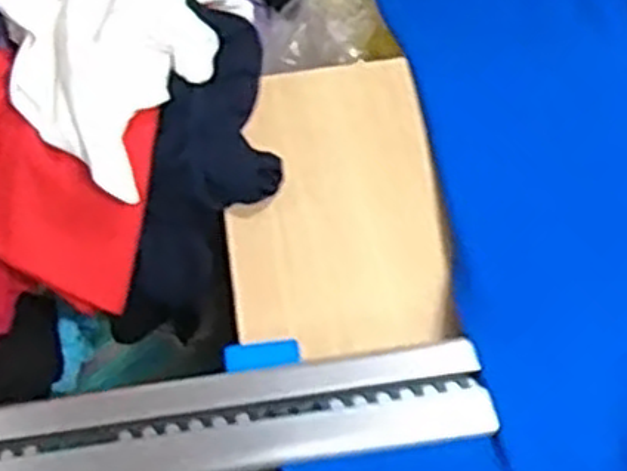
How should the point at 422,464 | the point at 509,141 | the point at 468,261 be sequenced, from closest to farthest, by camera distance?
1. the point at 422,464
2. the point at 468,261
3. the point at 509,141

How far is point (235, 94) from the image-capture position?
1.023 metres

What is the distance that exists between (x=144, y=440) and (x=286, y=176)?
330mm

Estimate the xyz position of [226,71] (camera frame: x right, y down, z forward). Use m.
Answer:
(-0.092, -0.173, 1.002)

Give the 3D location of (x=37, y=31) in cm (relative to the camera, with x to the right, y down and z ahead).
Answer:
(-28.9, -21.3, 97.8)

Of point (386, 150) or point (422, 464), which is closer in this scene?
point (422, 464)

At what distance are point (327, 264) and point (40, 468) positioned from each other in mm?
327

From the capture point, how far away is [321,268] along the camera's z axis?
93.9 centimetres

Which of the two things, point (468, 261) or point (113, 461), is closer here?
point (113, 461)

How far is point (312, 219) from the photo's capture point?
3.189ft

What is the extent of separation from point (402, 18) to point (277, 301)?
457 millimetres

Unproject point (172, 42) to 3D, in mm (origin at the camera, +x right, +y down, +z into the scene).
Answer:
(-147, -200, 977)

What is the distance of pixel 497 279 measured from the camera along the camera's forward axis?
0.878 meters

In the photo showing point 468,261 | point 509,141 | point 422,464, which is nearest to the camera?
point 422,464

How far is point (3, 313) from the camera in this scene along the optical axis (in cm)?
104.3

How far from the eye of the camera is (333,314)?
0.908 meters

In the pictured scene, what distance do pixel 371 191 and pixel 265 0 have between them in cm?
71.6

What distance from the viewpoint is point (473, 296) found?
874 millimetres

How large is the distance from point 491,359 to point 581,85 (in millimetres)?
381

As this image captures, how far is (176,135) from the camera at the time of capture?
96.4 centimetres

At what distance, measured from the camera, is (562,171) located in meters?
0.960

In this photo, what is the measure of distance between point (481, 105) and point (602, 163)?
0.146m

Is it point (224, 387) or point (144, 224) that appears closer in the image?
point (224, 387)
